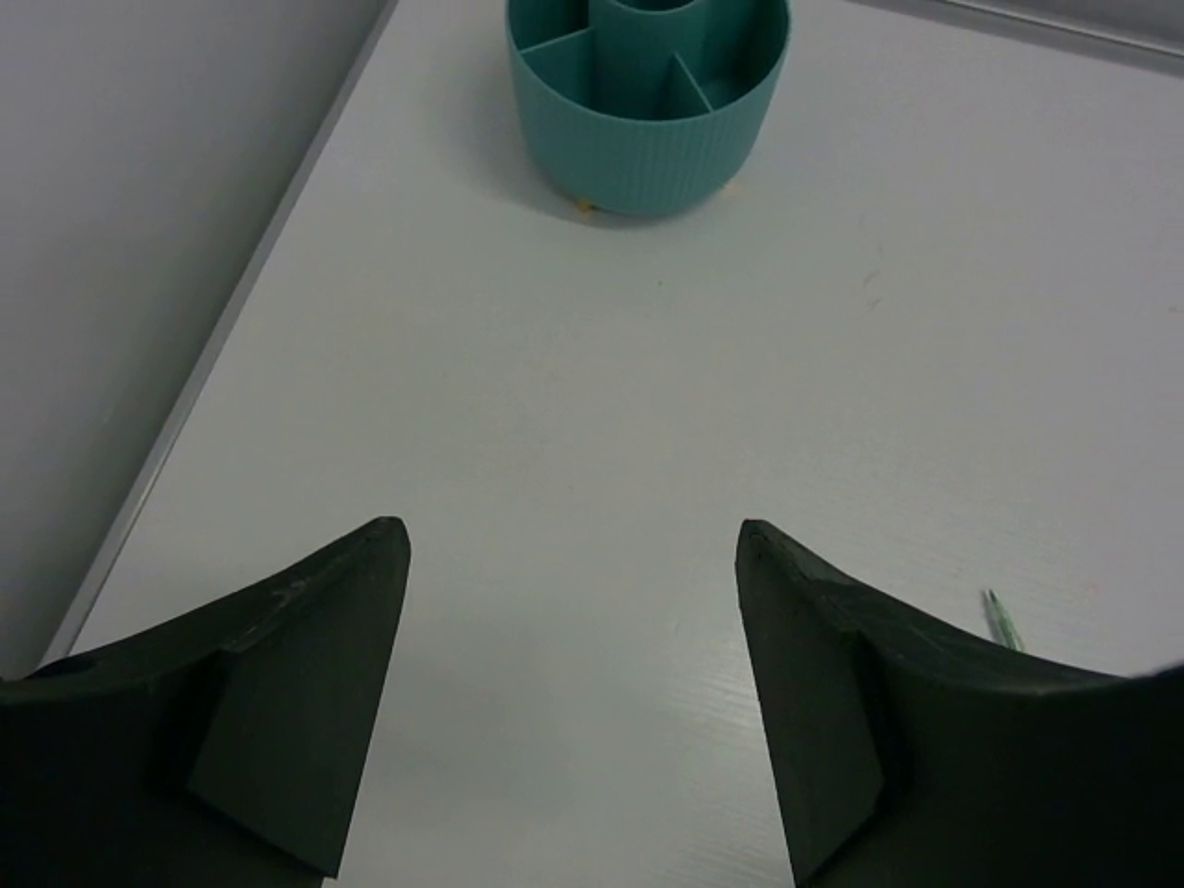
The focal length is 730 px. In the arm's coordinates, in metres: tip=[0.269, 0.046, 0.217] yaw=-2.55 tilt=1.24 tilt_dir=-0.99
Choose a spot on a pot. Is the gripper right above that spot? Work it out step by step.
Pot: pixel (648, 95)
Spot straight below the gripper: (575, 645)
Gap right in the image ≈ 0.038 m
Gap up in the image ≈ 0.281 m
Image right, in the arm's axes = (cos(yaw), sin(yaw)) = (cos(-2.55), sin(-2.55)) = (-0.830, -0.558)
Image up, in the arm's axes = (-sin(yaw), cos(yaw)) = (0.558, -0.830)
Move = gap right * image right + gap up * image up = 0.038 * (-0.830, -0.558) + 0.281 * (0.558, -0.830) = (0.125, -0.254) m
New position = tip + move = (0.269, 0.046) + (0.125, -0.254) = (0.394, -0.208) m
Distance to move = sqrt(0.125^2 + (-0.254)^2) = 0.283 m
Lined up (within 0.02 m)? 0.283 >= 0.02, so no
